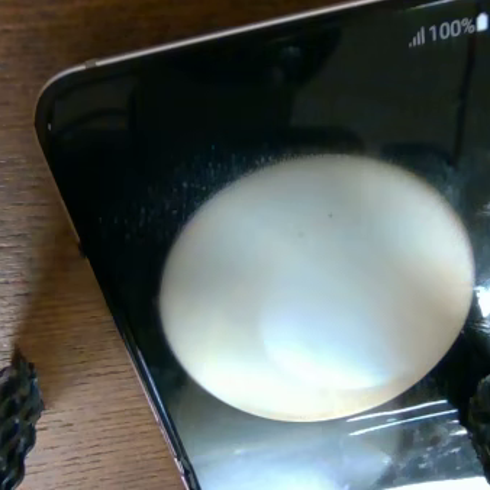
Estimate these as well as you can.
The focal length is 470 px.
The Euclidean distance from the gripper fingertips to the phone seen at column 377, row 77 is 0.064 m.
